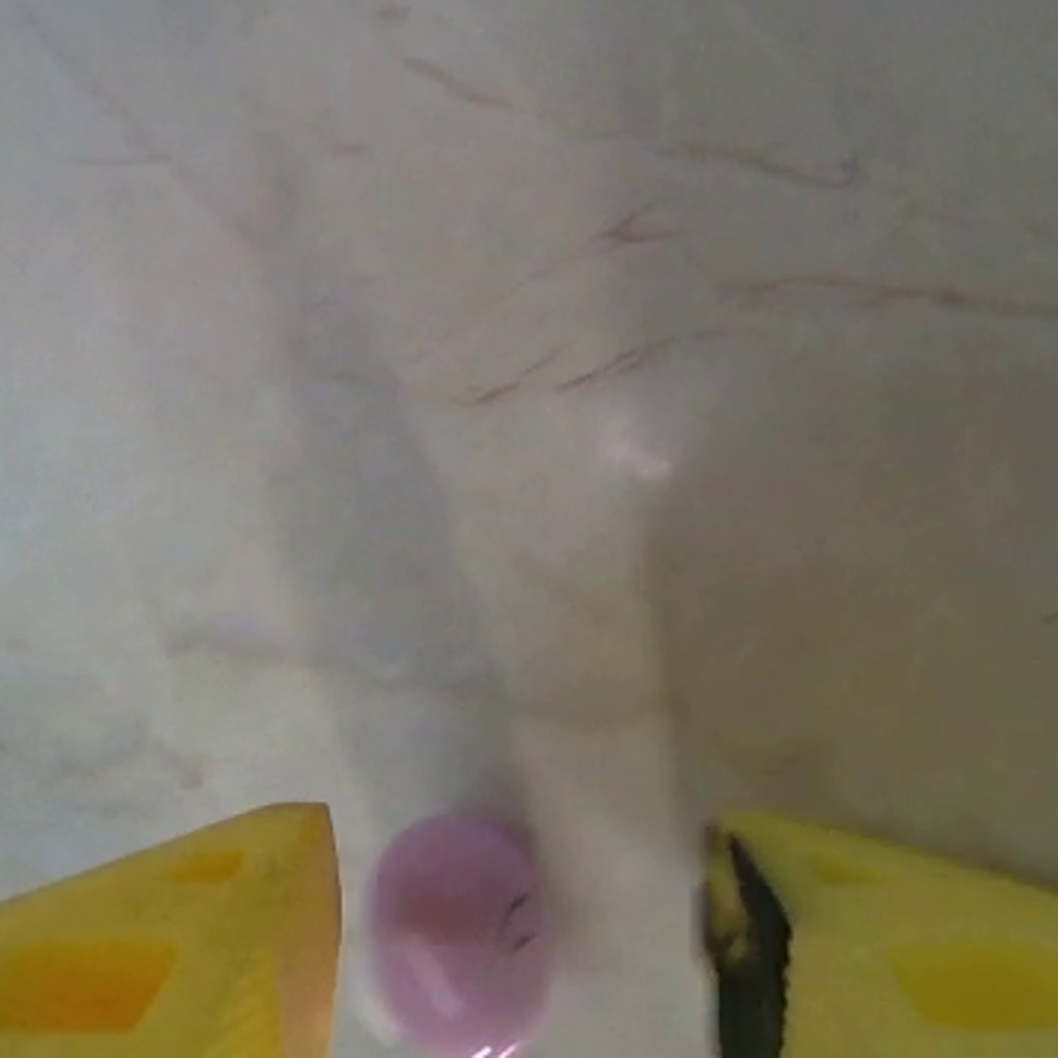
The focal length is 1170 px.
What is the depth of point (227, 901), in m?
0.073
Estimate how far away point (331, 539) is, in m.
0.109
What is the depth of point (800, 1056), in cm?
6.6
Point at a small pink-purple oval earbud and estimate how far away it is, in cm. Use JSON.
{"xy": [456, 904], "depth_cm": 10.3}
